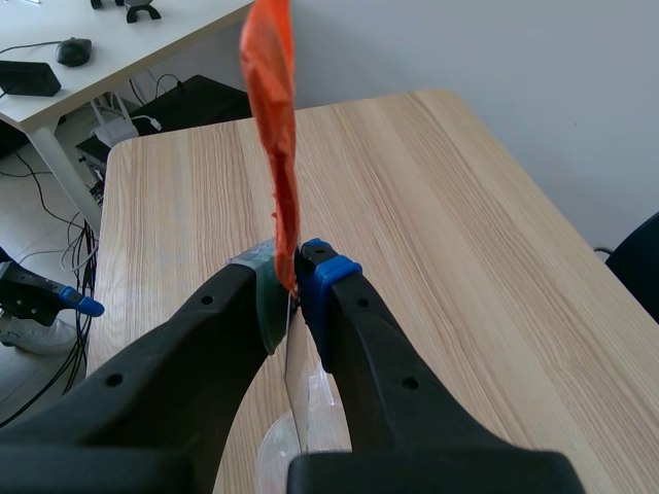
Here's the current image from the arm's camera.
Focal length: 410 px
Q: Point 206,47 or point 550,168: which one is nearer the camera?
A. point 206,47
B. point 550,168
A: B
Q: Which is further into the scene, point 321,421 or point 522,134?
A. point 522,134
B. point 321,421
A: A
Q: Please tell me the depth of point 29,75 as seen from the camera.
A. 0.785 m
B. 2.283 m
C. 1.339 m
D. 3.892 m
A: A
